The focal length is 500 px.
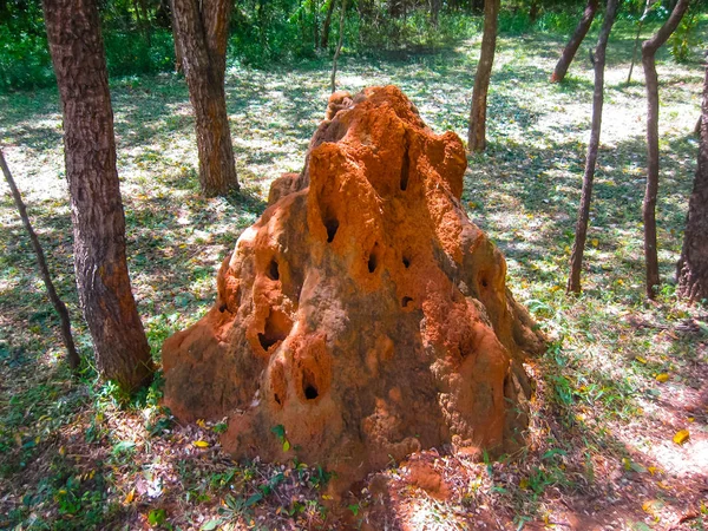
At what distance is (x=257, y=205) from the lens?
6824 mm

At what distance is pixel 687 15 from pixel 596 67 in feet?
46.5

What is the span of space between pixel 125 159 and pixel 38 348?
5.01m

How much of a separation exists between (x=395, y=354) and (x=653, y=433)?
1815 mm

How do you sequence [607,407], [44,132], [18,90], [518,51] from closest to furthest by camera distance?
1. [607,407]
2. [44,132]
3. [18,90]
4. [518,51]

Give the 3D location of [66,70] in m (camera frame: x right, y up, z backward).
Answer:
(-1.60, 1.09, -2.76)

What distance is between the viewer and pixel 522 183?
770cm

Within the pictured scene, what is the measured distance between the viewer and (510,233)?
6195 mm

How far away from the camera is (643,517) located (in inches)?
106

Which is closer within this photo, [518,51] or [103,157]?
[103,157]

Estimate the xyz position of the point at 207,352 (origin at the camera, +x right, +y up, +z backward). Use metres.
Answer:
(-0.98, -0.58, -3.31)

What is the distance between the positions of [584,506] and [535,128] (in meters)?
8.86

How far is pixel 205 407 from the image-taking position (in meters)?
3.22

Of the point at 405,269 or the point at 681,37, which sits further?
the point at 681,37

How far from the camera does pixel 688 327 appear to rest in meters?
4.22

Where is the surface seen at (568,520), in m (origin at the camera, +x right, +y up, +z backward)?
(1.15, -1.37, -2.66)

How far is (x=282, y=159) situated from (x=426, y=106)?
4427 mm

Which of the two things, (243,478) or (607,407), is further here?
(607,407)

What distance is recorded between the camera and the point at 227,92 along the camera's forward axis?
41.5 feet

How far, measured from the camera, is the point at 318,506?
266 centimetres

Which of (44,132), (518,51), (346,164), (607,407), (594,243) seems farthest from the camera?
(518,51)

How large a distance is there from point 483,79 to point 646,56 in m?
4.17

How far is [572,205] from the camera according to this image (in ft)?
22.6
